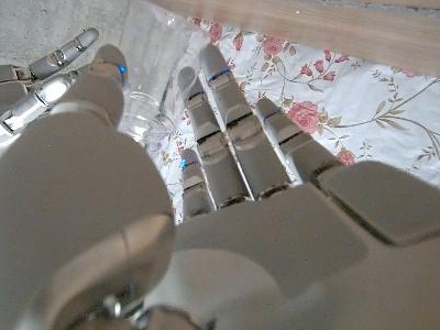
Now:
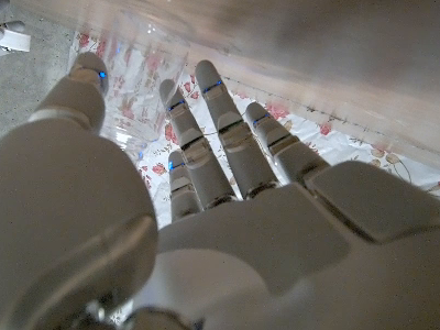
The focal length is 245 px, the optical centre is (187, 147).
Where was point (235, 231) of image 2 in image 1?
moved
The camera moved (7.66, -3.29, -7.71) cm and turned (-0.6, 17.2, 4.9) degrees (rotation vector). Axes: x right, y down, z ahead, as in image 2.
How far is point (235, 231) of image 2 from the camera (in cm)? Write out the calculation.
Match in image 1: it moved, so can't triangulate
Depth by eye ≈ 6.3 cm
